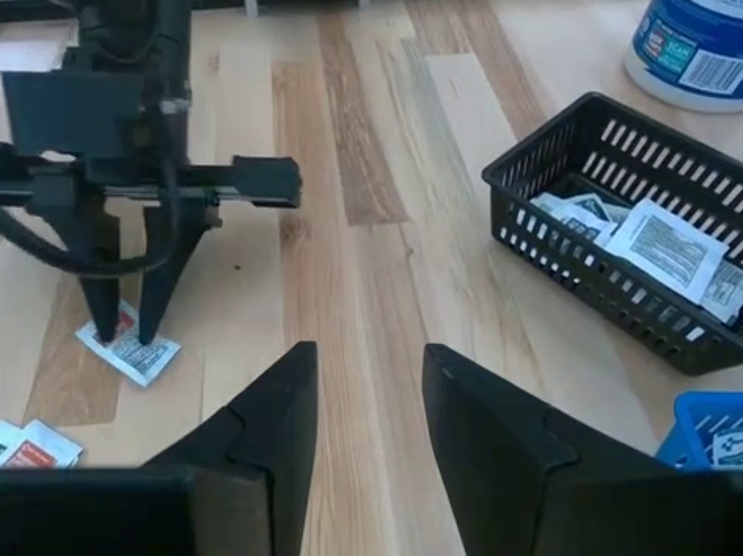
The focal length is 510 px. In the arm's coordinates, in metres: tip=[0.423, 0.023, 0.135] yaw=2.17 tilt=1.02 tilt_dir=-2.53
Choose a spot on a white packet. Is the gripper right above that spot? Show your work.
White packet: at (658, 242)
Where the gripper would land: (355, 515)
Offset right in the picture ≈ 0.175 m
Offset up in the picture ≈ 0.135 m
Picture right, in the arm's axes = (cos(yaw), sin(yaw)) = (cos(2.17), sin(2.17)) = (-0.564, 0.826)
Picture up, in the arm's axes = (-sin(yaw), cos(yaw)) = (-0.826, -0.564)
Move = offset right × picture right + offset up × picture up = 0.175 × (-0.564, 0.826) + 0.135 × (-0.826, -0.564) = (-0.210, 0.068) m
New position = tip + move = (0.423, 0.023) + (-0.210, 0.068) = (0.213, 0.091) m
Distance to move = √((-0.210)² + 0.068²) = 0.221 m
Lined up (within 0.02 m)? 0.221 ≥ 0.02, so no
